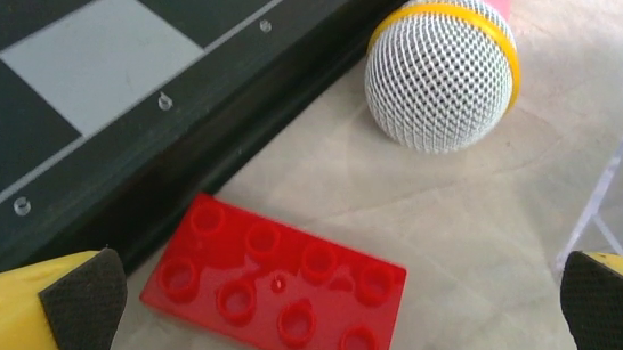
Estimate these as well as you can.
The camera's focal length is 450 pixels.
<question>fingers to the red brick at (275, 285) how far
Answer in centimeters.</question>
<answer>3.0 cm</answer>
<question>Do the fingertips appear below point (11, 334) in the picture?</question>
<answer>No</answer>
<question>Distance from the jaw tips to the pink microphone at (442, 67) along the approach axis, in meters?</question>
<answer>0.056 m</answer>
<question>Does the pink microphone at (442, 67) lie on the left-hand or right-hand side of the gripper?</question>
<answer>Right</answer>
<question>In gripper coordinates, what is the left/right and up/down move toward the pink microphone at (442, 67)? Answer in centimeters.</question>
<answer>Right 3.0 cm, up 2.5 cm</answer>
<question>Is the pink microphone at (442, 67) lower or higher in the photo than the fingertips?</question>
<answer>Higher</answer>
